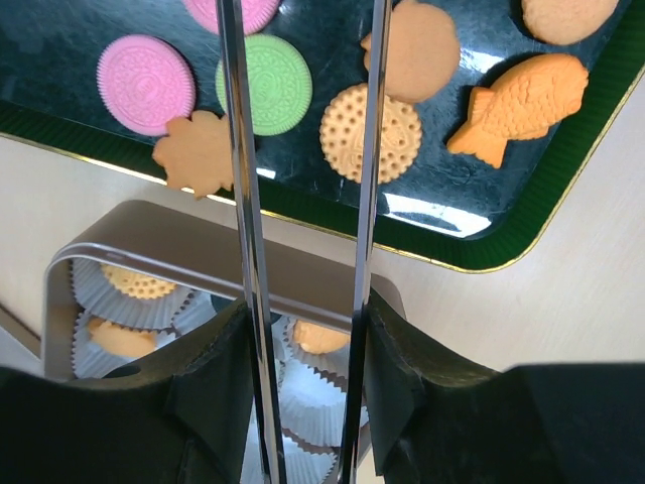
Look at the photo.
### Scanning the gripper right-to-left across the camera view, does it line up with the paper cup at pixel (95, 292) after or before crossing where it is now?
After

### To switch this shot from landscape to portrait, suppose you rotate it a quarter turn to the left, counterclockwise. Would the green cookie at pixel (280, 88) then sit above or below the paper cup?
Above

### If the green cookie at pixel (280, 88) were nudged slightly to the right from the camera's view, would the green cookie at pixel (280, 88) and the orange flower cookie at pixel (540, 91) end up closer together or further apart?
Closer together

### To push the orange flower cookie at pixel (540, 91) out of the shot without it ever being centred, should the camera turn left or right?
Left

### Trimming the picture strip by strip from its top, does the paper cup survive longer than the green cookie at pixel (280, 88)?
Yes

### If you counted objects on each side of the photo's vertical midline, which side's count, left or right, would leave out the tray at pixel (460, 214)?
Left

